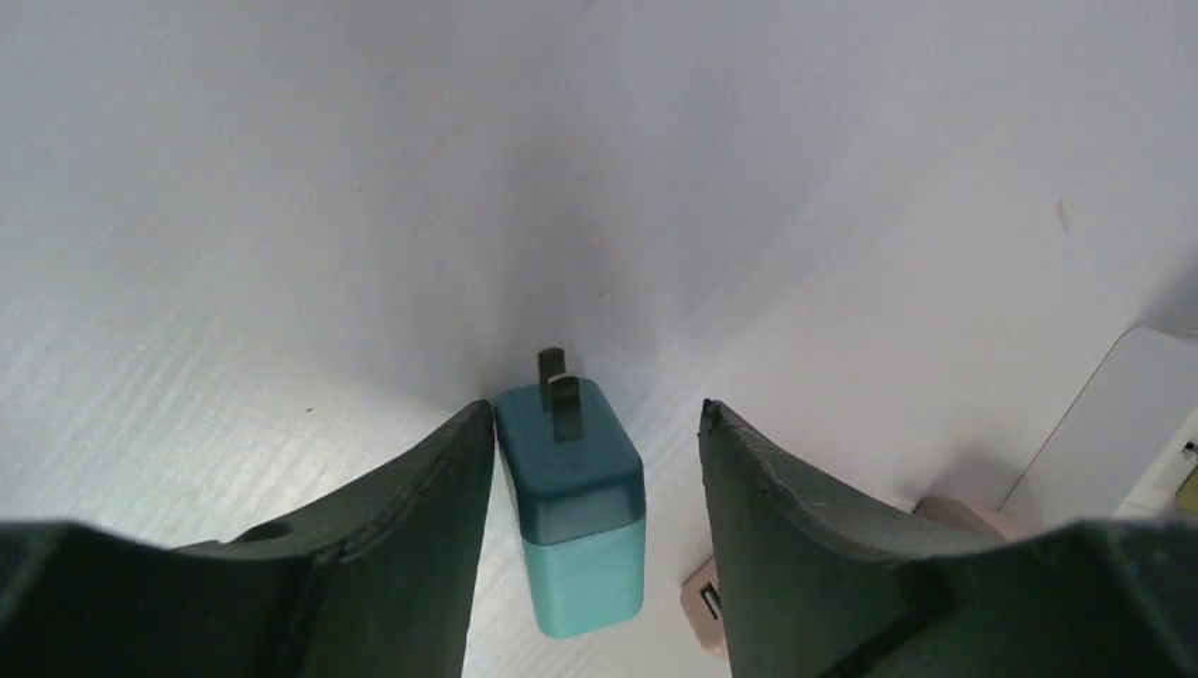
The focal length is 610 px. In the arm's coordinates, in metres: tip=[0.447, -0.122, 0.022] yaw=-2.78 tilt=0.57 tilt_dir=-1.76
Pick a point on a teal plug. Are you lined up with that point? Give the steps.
Teal plug: pixel (571, 459)
Where the gripper would land: (595, 413)
Error right in the picture ≈ -0.011 m
Error up in the picture ≈ 0.000 m
Picture right, in the arm's axes = (cos(yaw), sin(yaw)) = (cos(-2.78), sin(-2.78)) = (-0.935, -0.354)
Picture up, in the arm's axes = (-sin(yaw), cos(yaw)) = (0.354, -0.935)
Move = error right · picture right + error up · picture up = -0.011 · (-0.935, -0.354) + 0.000 · (0.354, -0.935) = (0.010, 0.004) m
New position = tip + move = (0.447, -0.122) + (0.010, 0.004) = (0.457, -0.118) m
Distance to move = √(0.010² + 0.004²) = 0.011 m
Lined up (within 0.02 m)? 0.011 < 0.02, so yes
